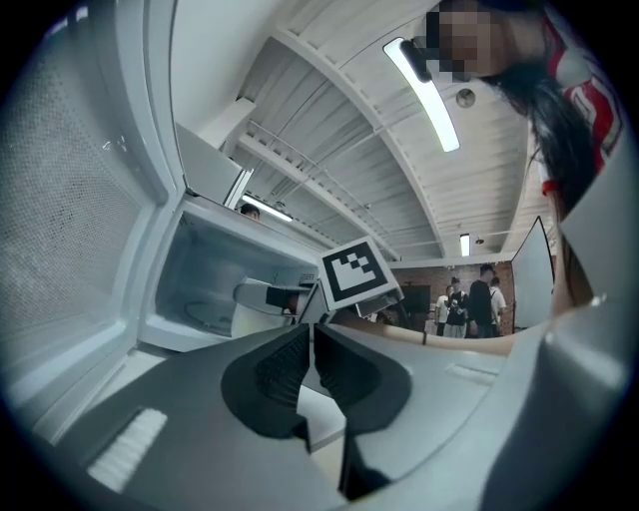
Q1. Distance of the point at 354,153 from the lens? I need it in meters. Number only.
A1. 1.827

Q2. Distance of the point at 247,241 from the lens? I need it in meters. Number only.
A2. 0.245

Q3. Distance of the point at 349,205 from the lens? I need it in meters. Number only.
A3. 2.926

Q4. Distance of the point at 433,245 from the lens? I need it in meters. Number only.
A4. 3.336

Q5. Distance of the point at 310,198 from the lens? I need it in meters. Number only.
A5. 2.960

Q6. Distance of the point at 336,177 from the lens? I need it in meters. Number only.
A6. 2.313

